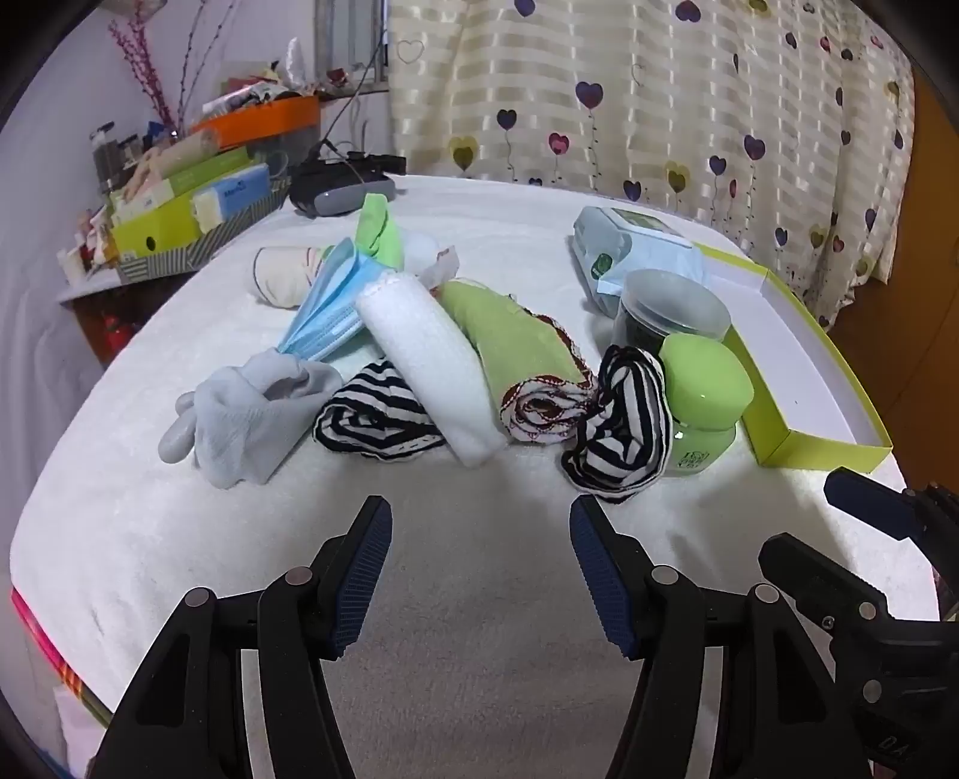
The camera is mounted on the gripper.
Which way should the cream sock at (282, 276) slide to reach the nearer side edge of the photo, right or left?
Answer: left
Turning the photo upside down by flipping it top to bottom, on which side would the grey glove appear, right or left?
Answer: left
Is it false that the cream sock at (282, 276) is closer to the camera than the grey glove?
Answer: yes
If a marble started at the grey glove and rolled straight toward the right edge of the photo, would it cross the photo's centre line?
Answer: yes
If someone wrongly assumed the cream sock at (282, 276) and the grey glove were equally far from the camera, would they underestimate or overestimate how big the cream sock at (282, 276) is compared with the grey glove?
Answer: underestimate
